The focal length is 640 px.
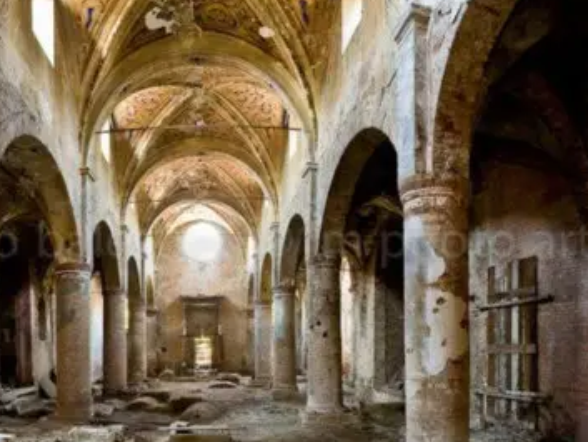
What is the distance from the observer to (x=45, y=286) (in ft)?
70.2

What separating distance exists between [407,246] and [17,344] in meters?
16.5

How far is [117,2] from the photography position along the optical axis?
13.1m

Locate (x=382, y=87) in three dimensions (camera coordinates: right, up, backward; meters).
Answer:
(1.29, 2.00, -9.89)

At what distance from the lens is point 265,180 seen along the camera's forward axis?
72.7 ft

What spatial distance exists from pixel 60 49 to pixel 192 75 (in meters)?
5.45

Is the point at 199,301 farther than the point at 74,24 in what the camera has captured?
Yes

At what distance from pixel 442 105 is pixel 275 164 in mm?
13824

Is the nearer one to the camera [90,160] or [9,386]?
[90,160]

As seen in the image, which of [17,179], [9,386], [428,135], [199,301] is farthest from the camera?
[199,301]

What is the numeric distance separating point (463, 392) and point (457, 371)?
30 centimetres

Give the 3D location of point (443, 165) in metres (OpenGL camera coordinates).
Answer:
(1.80, 0.67, -8.12)

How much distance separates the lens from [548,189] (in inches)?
440

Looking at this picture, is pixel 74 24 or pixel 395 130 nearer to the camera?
pixel 395 130

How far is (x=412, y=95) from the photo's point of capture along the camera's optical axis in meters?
8.23

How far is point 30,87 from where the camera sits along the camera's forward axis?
10.4 m

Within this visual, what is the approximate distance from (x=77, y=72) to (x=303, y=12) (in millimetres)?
5062

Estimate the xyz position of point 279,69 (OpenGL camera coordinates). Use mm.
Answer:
(-408, 3609, -15388)

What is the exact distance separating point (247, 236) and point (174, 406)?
16869mm

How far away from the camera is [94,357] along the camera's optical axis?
27.4 meters

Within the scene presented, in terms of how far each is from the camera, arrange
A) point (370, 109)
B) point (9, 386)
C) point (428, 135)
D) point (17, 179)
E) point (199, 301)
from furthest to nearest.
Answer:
point (199, 301), point (9, 386), point (17, 179), point (370, 109), point (428, 135)

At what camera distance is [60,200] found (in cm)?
1317

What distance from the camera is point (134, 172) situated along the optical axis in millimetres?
21281
